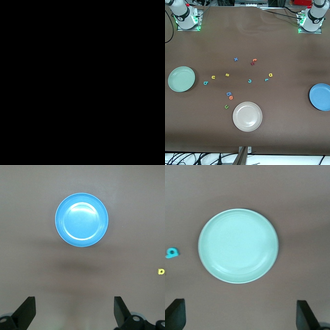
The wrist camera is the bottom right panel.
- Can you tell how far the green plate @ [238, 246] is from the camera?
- about 501 millimeters
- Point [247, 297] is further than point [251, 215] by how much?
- about 88 millimeters
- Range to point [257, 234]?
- about 492 millimeters
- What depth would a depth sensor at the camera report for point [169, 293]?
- about 541 millimeters
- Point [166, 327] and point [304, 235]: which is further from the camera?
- point [304, 235]
